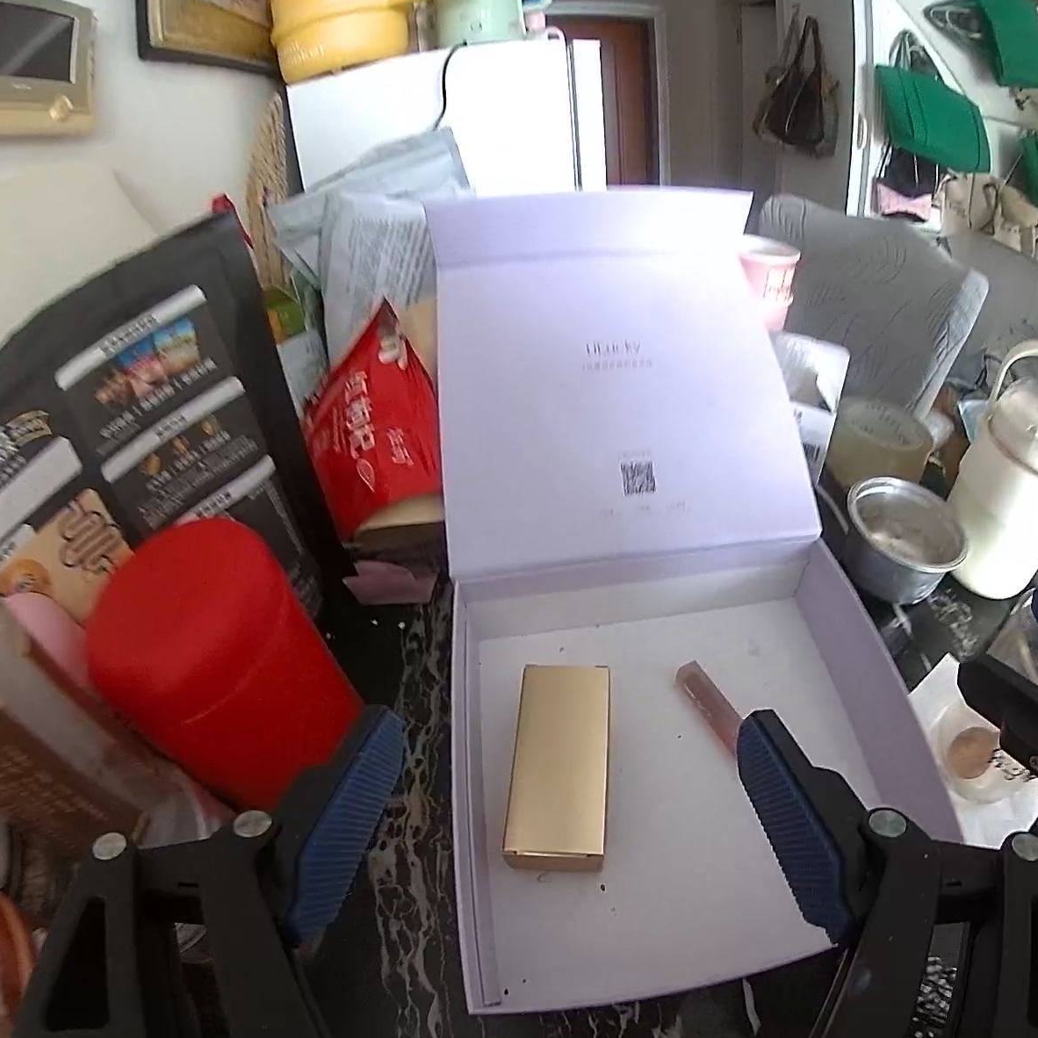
**Question:** Need depth of the white cardboard gift box at (632, 515) from the camera. (Unit: centimetres) Number only.
**Answer:** 30.1

**Question:** I need the width of the gold bar-shaped case at (554, 828). (Unit: centimetres) Number only.
**Answer:** 4.3

**Question:** what depth is the red canister at (207, 650) at
(Unit: centimetres) Number only.
**Answer:** 16.2

